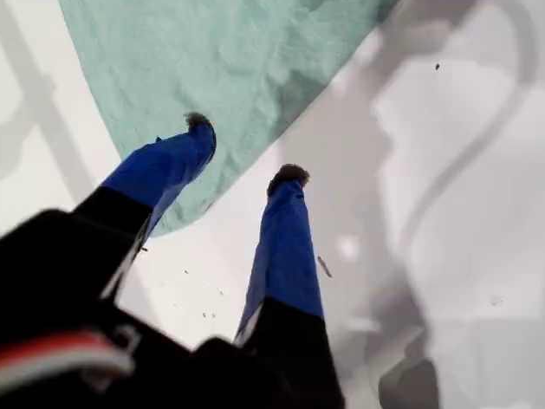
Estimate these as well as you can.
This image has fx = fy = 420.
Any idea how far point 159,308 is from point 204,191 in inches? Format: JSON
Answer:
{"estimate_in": 4.7}
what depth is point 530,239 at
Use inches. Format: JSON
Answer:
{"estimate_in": 9.5}
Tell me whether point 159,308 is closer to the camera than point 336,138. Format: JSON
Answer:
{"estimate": false}
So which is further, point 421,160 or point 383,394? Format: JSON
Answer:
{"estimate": "point 383,394"}
